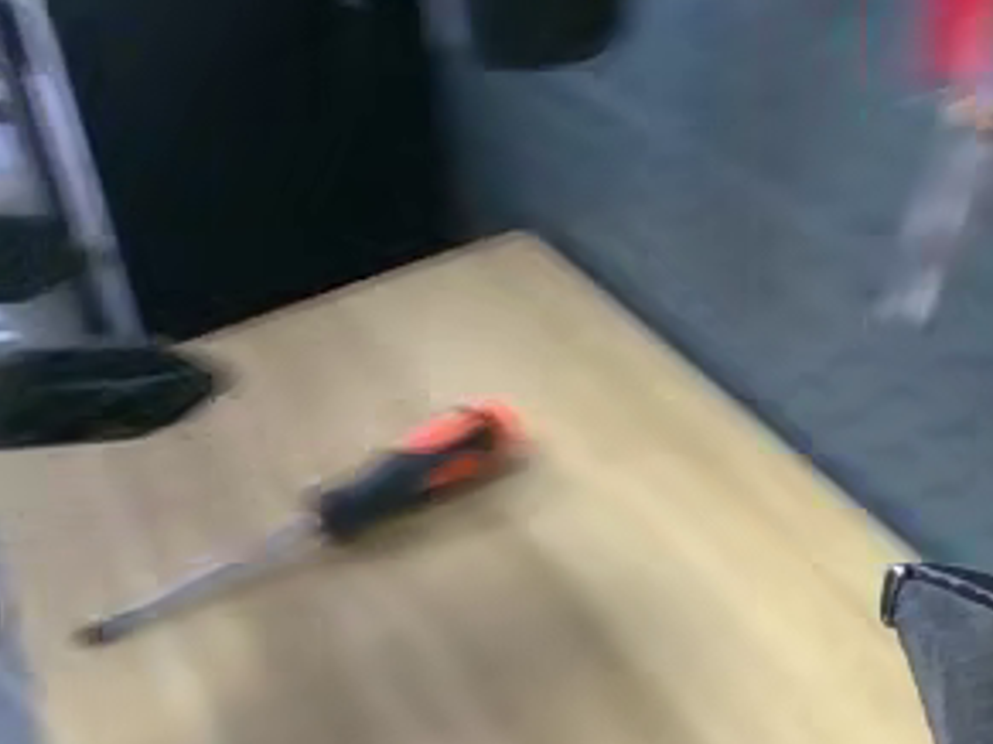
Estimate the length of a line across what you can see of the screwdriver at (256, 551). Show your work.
Real size ≈ 18.7 cm
Endpoints: (79, 641), (521, 419)
Apparent size = √((521 - 79)² + (641 - 419)²) = 495 px
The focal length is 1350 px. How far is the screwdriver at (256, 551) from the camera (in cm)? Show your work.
Distance = focal length × real size / apparent size = 1350 × 18.7 / 495 = 51.0 cm
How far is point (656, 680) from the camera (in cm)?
41.4
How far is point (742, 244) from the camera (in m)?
0.466
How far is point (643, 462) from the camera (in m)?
0.496
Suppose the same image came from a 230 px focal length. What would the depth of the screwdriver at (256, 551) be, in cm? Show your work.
Distance = focal length × real size / apparent size = 230 × 18.7 / 495 = 8.7 cm
